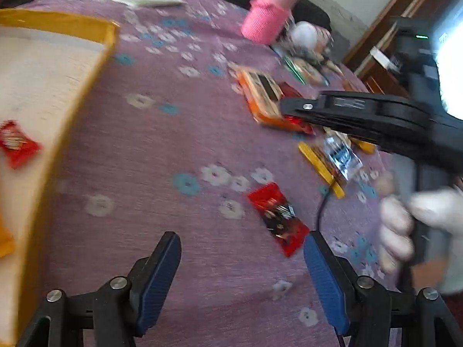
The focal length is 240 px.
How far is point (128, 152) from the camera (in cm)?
17.7
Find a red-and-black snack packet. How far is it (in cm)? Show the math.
Location: (278, 217)
Opposite edges: (260, 186), (300, 247)
Apparent size = sqrt((300 - 260)^2 + (247 - 186)^2) = 73 px
Physical size ≈ 6.6 cm
Depth = focal length * physical size / apparent size = 240 * 6.6 / 73 = 21.7 cm
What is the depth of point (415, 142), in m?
0.110
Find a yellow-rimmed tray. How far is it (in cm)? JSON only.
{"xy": [72, 105], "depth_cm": 12.7}
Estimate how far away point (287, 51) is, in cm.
49.1
